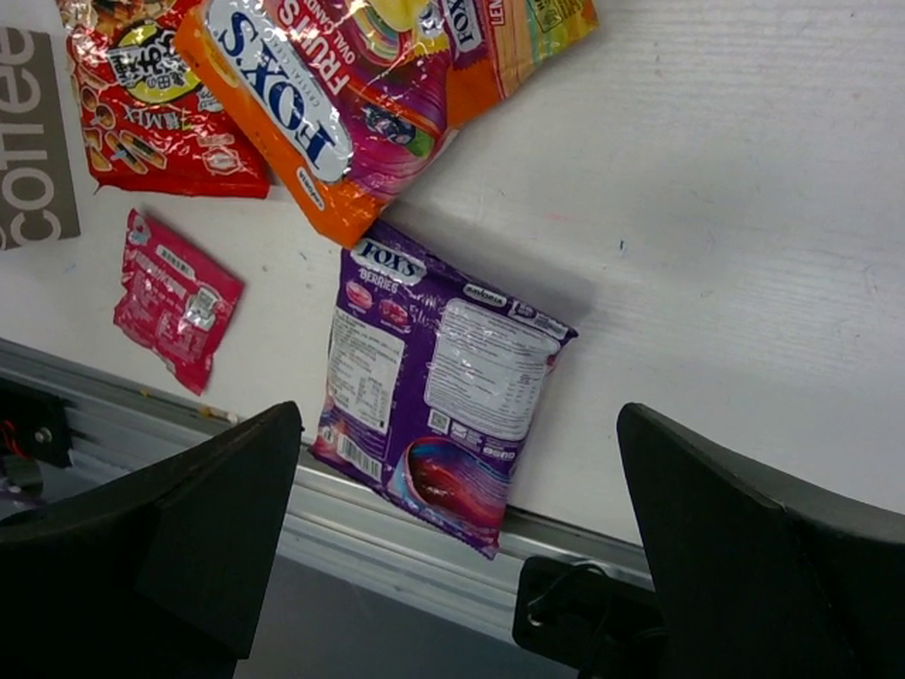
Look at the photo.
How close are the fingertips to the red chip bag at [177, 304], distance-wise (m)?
The fingertips are 0.289 meters from the red chip bag at [177, 304].
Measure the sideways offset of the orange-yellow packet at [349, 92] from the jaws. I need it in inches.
I'd say 1.9 inches to the left.
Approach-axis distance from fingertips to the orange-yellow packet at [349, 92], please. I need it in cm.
15.5 centimeters more.
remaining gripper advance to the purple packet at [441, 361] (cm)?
The purple packet at [441, 361]: 9.2 centimeters.
